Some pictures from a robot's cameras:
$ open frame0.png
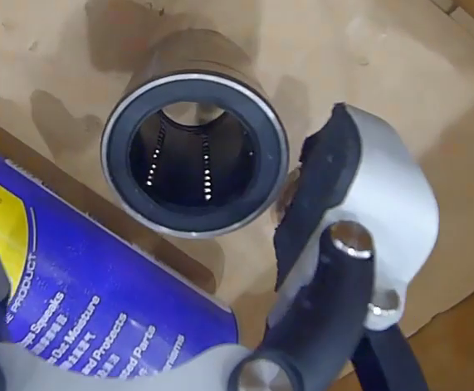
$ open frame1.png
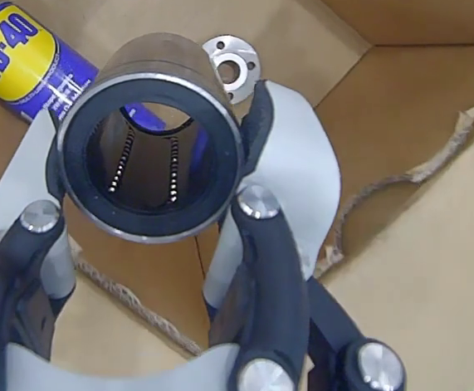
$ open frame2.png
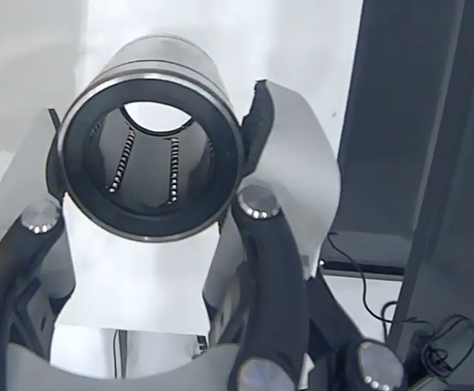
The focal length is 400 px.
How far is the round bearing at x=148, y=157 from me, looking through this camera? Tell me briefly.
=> About 13.9 cm from the camera.
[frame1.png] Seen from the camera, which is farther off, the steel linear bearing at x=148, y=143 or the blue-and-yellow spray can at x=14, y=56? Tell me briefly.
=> I'd go with the blue-and-yellow spray can.
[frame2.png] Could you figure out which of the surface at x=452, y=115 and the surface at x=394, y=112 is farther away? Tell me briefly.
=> The surface at x=394, y=112 is further away.
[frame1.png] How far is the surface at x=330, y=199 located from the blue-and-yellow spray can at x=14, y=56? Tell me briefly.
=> It's about 23.5 cm.
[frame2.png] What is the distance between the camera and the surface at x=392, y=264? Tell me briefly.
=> Maybe 105.2 cm.
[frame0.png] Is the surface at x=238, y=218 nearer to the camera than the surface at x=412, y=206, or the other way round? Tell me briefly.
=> The surface at x=412, y=206 is nearer.
